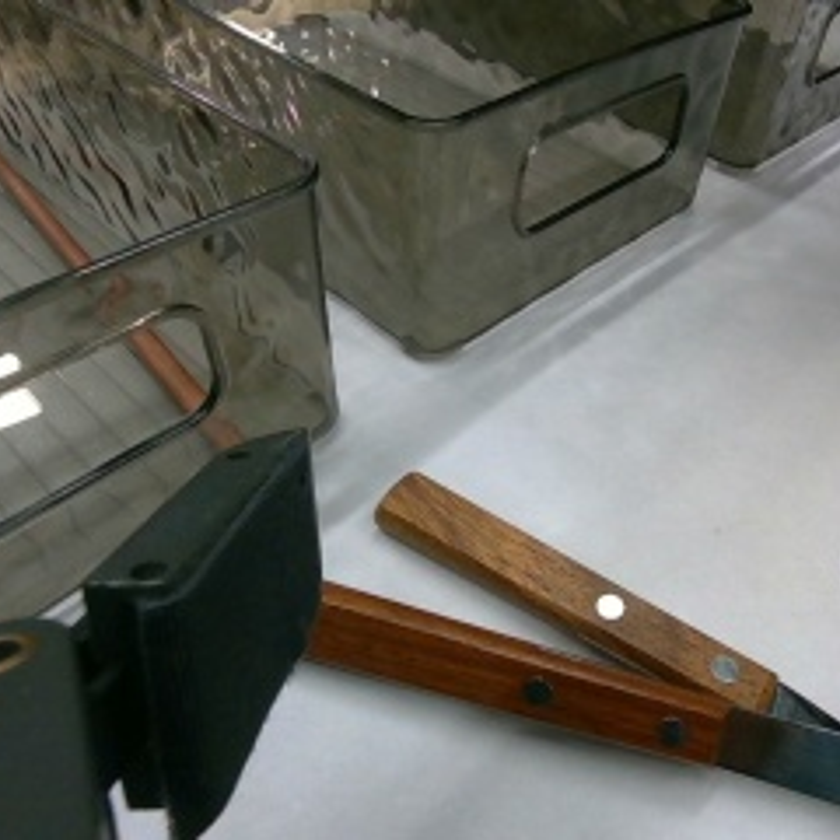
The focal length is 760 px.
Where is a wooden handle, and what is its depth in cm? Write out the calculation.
Location: (428, 516)
Opposite edges: (386, 493), (764, 705)
Span in pixels = sqrt((764 - 386)**2 + (705 - 493)**2) = 433 px
Physical span ~ 9.7 cm
Distance = focal length * physical span / span in pixels = 760 * 9.7 / 433 = 17.0 cm
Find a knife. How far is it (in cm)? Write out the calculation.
Location: (383, 638)
Opposite edges: (714, 766), (732, 705)
Span in pixels = sqrt((732 - 714)**2 + (766 - 705)**2) = 64 px
Physical span ~ 1.2 cm
Distance = focal length * physical span / span in pixels = 760 * 1.2 / 64 = 14.2 cm
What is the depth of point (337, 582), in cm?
17.8
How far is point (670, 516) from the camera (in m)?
0.200
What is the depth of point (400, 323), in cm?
22.9
